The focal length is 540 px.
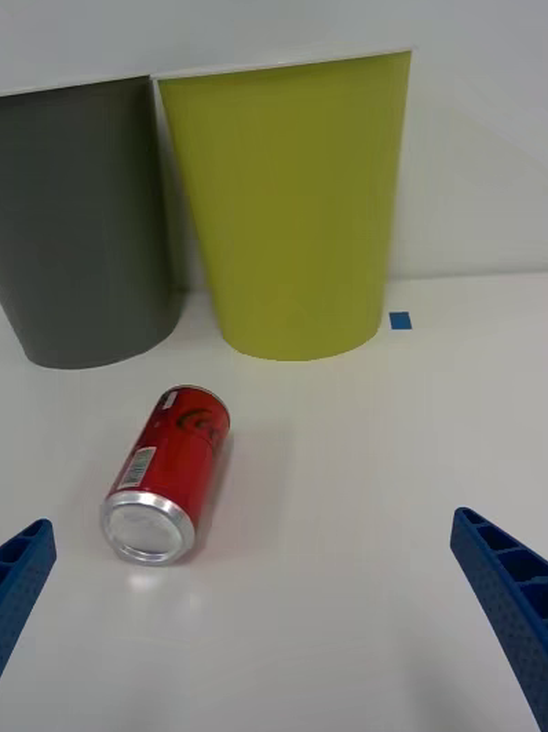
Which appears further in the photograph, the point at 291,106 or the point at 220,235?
the point at 220,235

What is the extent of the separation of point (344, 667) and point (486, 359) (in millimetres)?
298

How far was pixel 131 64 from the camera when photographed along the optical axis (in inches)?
20.62

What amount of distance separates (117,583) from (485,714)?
184mm

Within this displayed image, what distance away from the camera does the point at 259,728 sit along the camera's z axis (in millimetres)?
218

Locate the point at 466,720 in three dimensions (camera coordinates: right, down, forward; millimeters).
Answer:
(78, 143, 217)

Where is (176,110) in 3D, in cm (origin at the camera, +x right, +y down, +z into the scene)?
(-7.0, -18.4, 39.0)

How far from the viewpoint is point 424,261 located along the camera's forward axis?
0.615 m

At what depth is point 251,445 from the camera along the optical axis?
0.380 m

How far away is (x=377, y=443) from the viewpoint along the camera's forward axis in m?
0.373

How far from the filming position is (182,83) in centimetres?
36.7

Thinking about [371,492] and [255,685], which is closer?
[255,685]

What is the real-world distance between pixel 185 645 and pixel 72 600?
0.228 ft

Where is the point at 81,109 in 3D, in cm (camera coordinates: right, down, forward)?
(-13.8, -18.4, 38.3)

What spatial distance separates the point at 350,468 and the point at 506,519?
0.314 feet

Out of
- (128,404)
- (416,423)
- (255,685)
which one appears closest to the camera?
(255,685)

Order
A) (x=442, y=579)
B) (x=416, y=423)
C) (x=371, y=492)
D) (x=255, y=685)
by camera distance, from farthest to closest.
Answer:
(x=416, y=423) > (x=371, y=492) > (x=442, y=579) > (x=255, y=685)

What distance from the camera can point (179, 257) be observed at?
617 millimetres

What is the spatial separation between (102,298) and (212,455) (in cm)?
21.2

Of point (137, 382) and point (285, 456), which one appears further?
point (137, 382)

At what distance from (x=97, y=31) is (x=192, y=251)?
9.03 inches

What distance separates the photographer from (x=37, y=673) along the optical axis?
0.800ft

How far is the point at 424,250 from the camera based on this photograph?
608 mm
